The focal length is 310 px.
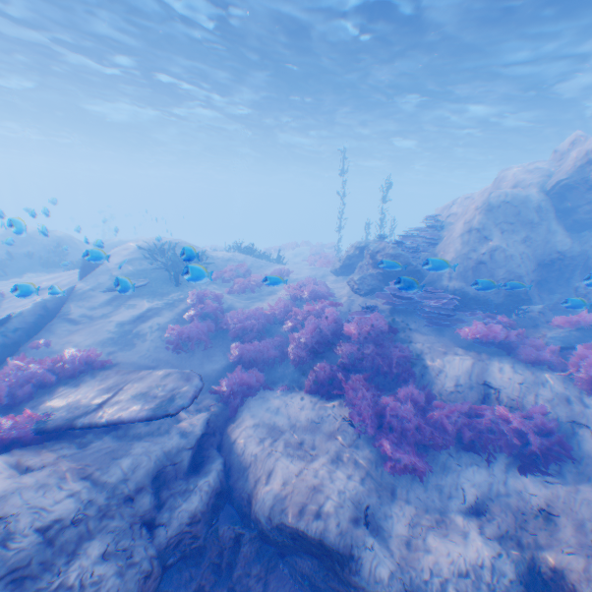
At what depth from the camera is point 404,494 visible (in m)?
6.76

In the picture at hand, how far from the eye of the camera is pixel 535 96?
62.2 feet

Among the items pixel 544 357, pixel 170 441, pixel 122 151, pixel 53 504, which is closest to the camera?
pixel 53 504

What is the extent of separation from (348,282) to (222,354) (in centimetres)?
597

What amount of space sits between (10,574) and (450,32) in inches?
799

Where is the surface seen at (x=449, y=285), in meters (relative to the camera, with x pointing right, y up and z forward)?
(5.55, 0.36, 11.45)

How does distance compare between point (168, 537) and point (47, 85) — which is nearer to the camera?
point (168, 537)

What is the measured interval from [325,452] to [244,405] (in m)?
2.58

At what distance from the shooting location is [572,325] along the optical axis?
928 centimetres

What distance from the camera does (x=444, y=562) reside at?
5444mm

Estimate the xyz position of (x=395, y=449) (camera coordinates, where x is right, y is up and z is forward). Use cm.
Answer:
(228, -353, 719)

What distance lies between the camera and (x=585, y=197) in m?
12.3

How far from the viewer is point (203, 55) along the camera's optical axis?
16609 mm

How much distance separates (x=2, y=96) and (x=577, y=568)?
130 ft

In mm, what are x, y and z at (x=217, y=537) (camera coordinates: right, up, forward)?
(-1518, -4684, 6015)

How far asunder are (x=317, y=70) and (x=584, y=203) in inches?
560

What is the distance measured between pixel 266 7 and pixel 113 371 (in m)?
14.6

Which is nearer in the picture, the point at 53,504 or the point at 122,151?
the point at 53,504

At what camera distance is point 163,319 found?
11.2 meters

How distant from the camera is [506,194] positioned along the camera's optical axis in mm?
12754

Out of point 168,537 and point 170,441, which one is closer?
point 168,537

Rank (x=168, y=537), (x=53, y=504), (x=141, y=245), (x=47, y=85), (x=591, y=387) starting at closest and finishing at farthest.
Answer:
(x=53, y=504)
(x=168, y=537)
(x=591, y=387)
(x=141, y=245)
(x=47, y=85)

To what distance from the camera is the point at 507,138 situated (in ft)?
88.7
